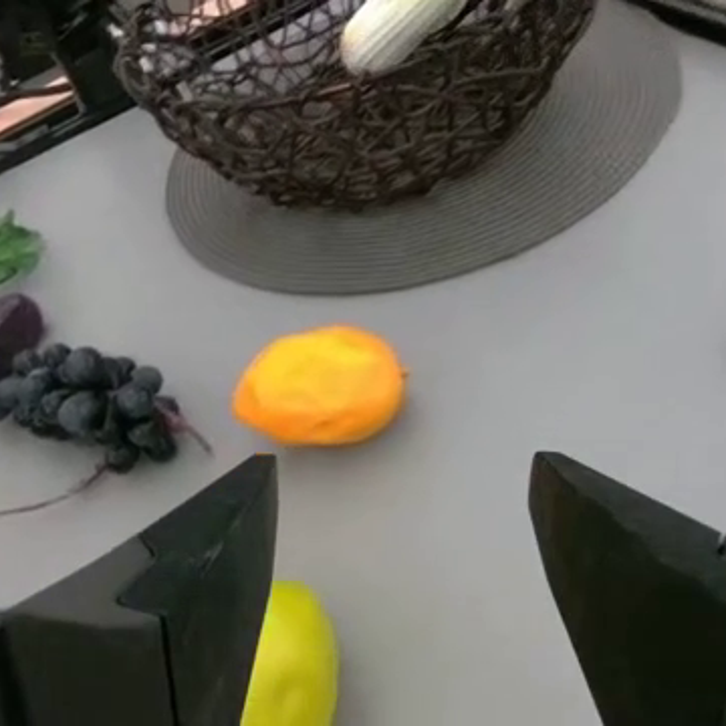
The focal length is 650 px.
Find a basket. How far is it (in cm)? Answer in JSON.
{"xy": [333, 140], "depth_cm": 33.2}
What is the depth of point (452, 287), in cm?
35.8
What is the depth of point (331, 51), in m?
0.55
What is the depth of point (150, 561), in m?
0.07
